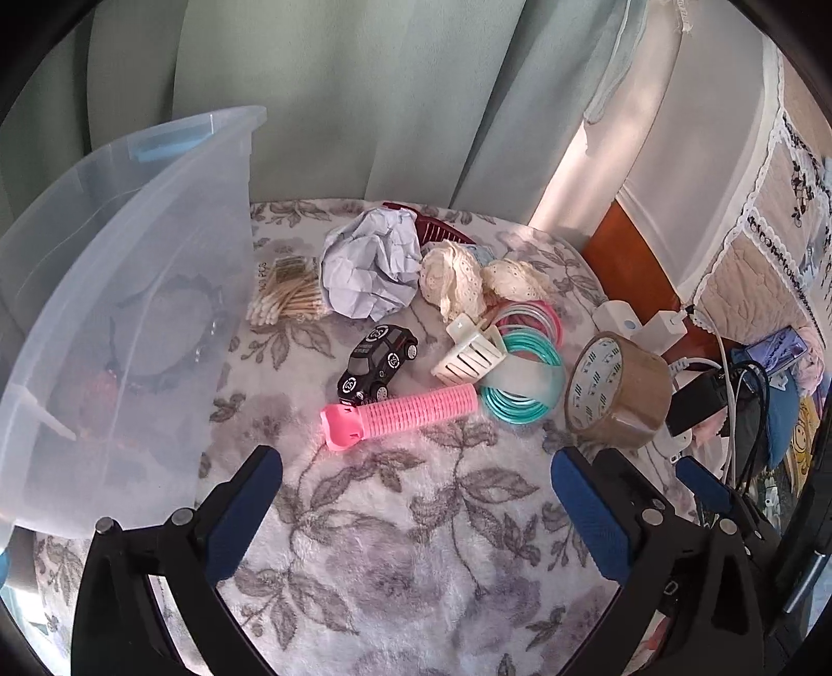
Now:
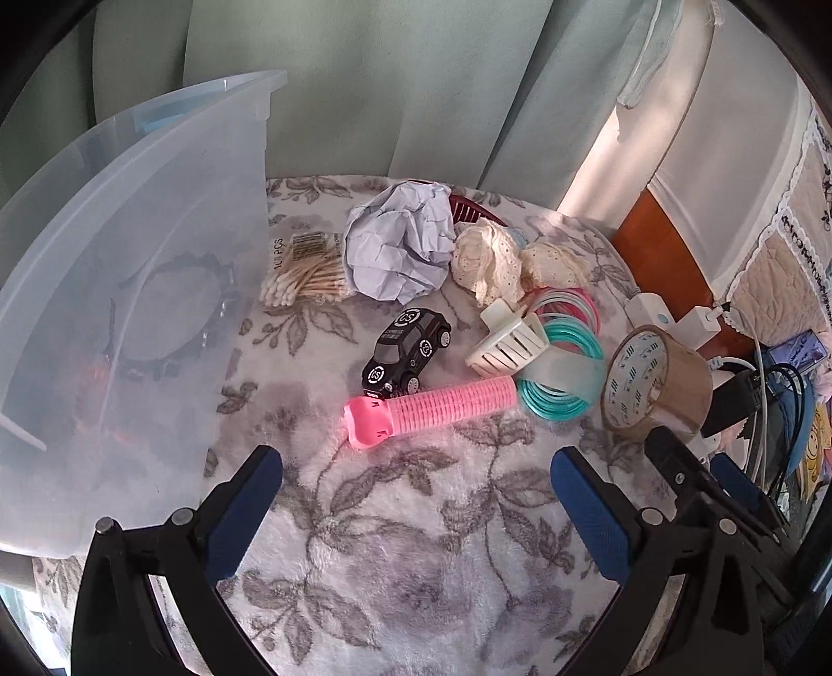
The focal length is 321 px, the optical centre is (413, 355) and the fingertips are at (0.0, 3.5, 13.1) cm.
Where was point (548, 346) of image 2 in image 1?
[506, 355]
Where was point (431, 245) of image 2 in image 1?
[398, 267]
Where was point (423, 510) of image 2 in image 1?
[393, 505]
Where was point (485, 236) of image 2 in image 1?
[446, 257]
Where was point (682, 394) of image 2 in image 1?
[640, 396]
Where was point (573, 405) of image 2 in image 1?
[534, 409]
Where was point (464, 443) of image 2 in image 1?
[431, 445]
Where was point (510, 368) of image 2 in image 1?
[472, 377]
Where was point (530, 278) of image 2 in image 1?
[493, 293]
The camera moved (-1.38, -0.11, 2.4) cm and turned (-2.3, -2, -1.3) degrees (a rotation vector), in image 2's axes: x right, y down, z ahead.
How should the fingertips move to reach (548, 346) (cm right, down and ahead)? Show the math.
Same point in image 1: (506, 355)
Lens distortion: too large to triangulate
Estimated depth ≈ 19.9 cm
Right of the camera ≈ 8.9 cm
Down from the camera ≈ -0.7 cm
Offset = (right, down, depth) - fingertips = (8.9, -0.7, 19.9) - (0.0, 3.5, 13.1) = (8.9, -4.2, 6.8) cm
Between the fingers? no
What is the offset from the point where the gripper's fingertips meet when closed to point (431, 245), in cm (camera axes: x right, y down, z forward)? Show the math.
Same point in image 1: (398, 267)
Lens distortion: small
Corrected for the turn = (398, 267) rotated by (2.3, 2, 1.3) degrees = (411, 253)
Parallax in x = 411 - 431 = -20 px
Pixels from centre = 411 - 413 = -2 px
Depth = (focal length × move right - pixels from centre × move ahead) / parallax = (321 × (-1.38) - (-2) × 2.4) / (-20) = (-442.98 - (-4.8)) / (-20) = -438.18 / (-20) = 21.9 cm
Right of the camera ≈ 1.2 cm
Down from the camera ≈ -7.9 cm
Offset = (right, down, depth) - fingertips = (1.2, -7.9, 21.9) - (0.0, 3.5, 13.1) = (1.2, -11.4, 8.8) cm
Between the fingers? no
